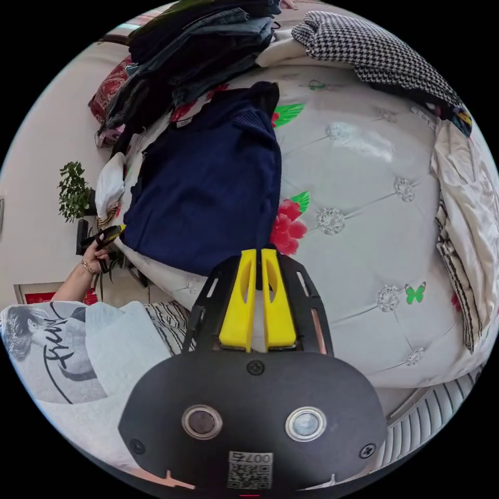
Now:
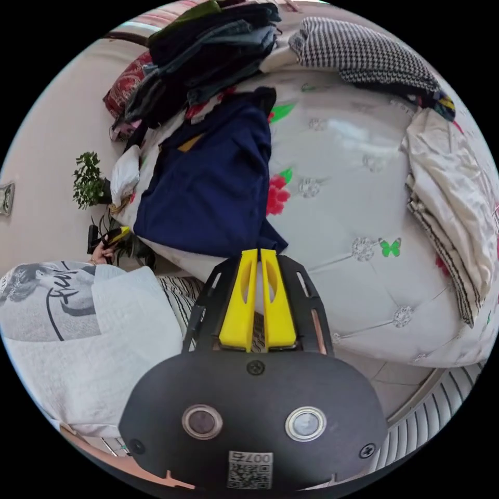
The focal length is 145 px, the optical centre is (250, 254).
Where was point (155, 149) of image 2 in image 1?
[139, 156]
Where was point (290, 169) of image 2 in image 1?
[305, 193]
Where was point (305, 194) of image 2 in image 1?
[327, 229]
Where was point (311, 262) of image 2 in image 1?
[332, 315]
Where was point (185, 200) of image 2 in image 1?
[172, 226]
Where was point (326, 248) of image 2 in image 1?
[349, 299]
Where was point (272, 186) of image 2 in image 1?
[282, 215]
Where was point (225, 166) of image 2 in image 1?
[219, 184]
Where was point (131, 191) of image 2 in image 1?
[117, 203]
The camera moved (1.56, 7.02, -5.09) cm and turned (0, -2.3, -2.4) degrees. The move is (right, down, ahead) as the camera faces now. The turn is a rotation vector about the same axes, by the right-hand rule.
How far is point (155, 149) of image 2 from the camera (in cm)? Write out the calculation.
Match in image 1: (139, 156)
Lens distortion: too large to triangulate
Depth by eye ≈ 53.8 cm
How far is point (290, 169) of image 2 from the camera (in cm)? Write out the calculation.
Match in image 1: (305, 193)
Lens distortion: too large to triangulate
Depth by eye ≈ 22.7 cm
